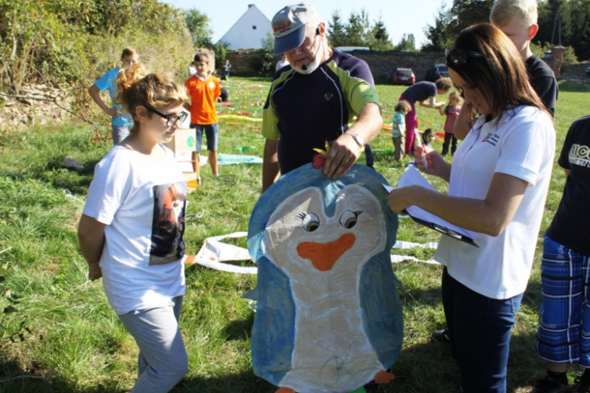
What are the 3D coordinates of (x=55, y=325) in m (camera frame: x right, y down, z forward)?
(-1.49, 0.80, 2.84)

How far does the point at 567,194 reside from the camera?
7.91 feet

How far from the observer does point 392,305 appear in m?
2.37

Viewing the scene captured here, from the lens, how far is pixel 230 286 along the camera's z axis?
11.4 ft

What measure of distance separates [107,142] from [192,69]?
200cm

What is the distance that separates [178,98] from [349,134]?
75 centimetres

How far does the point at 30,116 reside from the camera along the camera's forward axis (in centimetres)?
898

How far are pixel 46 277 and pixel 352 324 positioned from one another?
2.39 m

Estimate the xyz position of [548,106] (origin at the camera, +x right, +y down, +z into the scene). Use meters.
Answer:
(1.44, -0.51, 2.60)

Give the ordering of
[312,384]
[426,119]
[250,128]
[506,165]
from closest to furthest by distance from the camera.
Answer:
[506,165] → [312,384] → [250,128] → [426,119]

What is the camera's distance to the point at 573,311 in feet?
7.80

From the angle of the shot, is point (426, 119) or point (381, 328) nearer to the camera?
point (381, 328)

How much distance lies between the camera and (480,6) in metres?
41.2

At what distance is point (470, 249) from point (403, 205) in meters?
0.32

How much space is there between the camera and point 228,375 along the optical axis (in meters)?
2.59

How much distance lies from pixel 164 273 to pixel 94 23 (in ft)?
37.5

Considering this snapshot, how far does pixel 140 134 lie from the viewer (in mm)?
1963

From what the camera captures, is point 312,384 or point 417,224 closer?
point 312,384

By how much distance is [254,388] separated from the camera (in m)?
2.51

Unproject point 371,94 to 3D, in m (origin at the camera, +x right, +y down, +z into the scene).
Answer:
(0.37, -0.49, 2.20)

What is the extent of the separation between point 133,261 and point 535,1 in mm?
2637

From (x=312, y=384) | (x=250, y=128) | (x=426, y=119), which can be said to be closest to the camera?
(x=312, y=384)

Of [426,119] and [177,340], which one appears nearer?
[177,340]
